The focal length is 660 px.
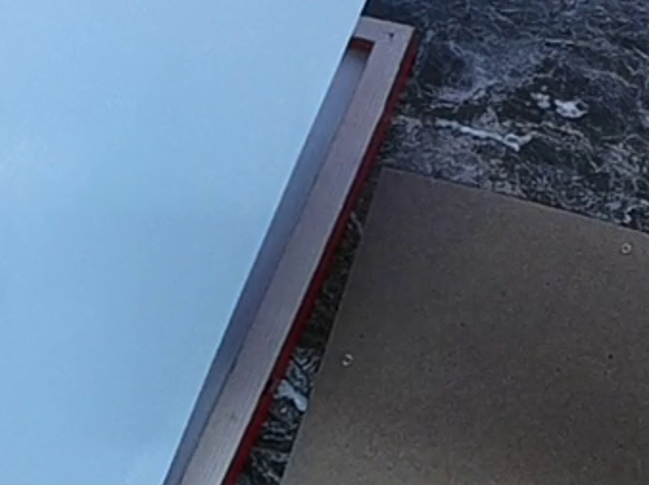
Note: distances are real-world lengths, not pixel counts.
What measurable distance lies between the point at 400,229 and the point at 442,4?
0.470 feet

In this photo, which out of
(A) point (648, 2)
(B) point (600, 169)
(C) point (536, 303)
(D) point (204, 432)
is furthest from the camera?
(A) point (648, 2)

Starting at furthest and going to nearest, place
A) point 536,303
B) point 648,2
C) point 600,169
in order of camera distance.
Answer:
point 648,2 > point 600,169 > point 536,303

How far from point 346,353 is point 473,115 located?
0.133 m

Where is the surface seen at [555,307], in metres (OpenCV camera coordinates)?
(0.097, 0.026, 0.264)

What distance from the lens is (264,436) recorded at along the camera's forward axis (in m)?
0.259

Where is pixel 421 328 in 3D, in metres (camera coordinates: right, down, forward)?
(0.040, 0.035, 0.267)

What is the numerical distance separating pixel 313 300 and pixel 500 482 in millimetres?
107

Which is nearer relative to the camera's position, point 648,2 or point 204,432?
point 204,432

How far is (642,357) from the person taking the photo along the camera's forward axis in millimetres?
251

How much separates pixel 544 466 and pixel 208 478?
131 millimetres

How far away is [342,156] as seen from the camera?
0.949 feet

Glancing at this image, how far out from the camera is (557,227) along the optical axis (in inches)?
10.97

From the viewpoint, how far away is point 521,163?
0.982 ft

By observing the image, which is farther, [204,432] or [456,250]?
[456,250]

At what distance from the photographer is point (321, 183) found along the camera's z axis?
285mm

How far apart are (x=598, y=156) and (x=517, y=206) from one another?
0.054m

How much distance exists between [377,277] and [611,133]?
140 mm

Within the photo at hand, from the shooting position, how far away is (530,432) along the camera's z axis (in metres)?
0.245

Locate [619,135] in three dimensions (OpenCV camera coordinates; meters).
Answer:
(0.145, -0.054, 0.300)

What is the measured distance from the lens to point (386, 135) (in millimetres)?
314

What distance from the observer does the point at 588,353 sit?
0.255m
